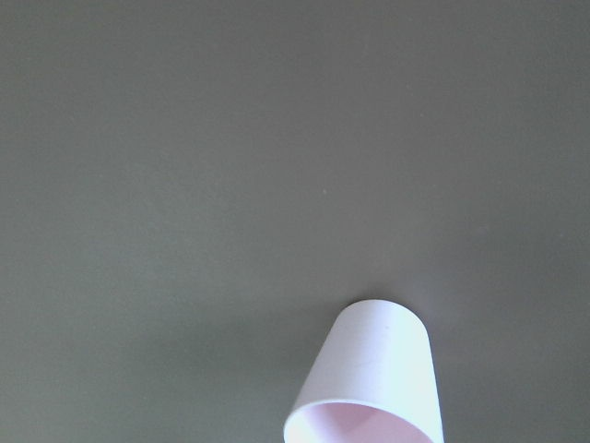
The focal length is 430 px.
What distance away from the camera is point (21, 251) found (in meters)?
0.324

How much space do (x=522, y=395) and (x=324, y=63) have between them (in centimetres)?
22.9

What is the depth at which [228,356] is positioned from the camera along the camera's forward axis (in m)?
0.321

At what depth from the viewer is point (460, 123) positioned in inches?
7.59

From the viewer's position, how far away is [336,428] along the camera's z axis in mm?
233

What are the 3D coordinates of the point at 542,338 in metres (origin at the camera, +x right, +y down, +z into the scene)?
(0.137, 0.063, 0.238)

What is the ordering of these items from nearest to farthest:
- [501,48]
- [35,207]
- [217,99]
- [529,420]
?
[501,48], [217,99], [529,420], [35,207]

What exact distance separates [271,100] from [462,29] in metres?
0.090

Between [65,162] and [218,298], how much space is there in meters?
0.130

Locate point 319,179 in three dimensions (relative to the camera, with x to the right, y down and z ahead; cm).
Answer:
(1.3, -2.3, 22.6)

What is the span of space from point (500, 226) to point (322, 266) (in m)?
0.098

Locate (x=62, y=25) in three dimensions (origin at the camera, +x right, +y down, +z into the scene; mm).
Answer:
(-121, -103, 221)

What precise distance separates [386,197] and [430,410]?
0.102 meters

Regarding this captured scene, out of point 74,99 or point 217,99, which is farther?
point 74,99

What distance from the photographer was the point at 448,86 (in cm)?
18.7

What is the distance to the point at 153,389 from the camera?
0.372 metres

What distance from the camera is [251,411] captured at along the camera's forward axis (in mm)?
348

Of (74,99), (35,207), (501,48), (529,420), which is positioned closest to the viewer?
(501,48)

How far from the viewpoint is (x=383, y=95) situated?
196 millimetres

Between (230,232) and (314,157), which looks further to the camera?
(230,232)

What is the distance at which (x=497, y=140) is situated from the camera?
0.192 metres

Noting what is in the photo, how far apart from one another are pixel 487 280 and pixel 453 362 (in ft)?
0.215

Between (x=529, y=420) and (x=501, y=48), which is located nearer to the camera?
(x=501, y=48)
